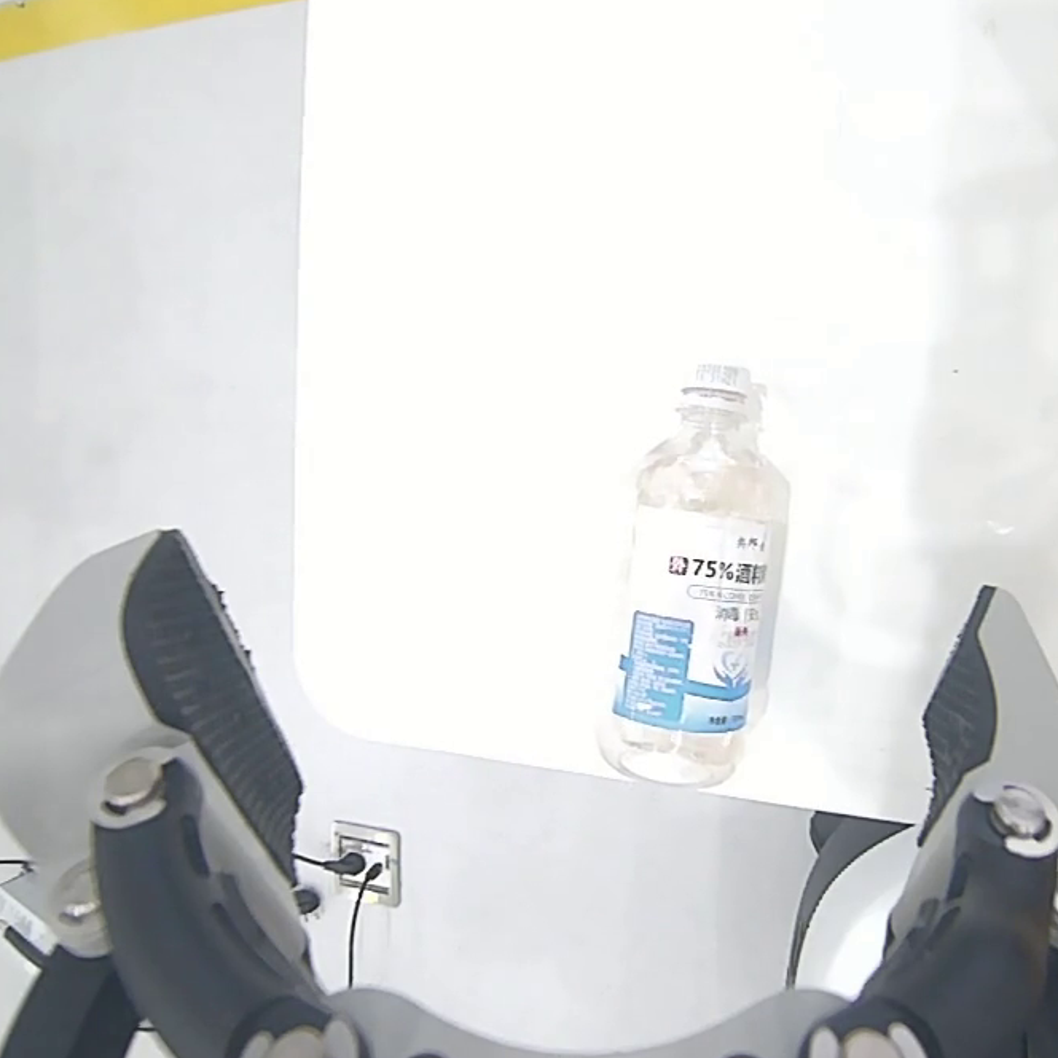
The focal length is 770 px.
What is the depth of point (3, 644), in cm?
129.1
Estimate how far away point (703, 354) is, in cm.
36.3
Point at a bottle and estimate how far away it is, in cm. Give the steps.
Position in the image: (693, 639)
Edges: (671, 783), (733, 367)
Span in the image = √((733 − 671)² + (783 − 367)²) = 421 px
Real span ≈ 17.8 cm
Distance from the camera = focal length × real span ÷ span in the image = 770 × 17.8 ÷ 421 = 32.6 cm
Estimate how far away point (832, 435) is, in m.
0.350
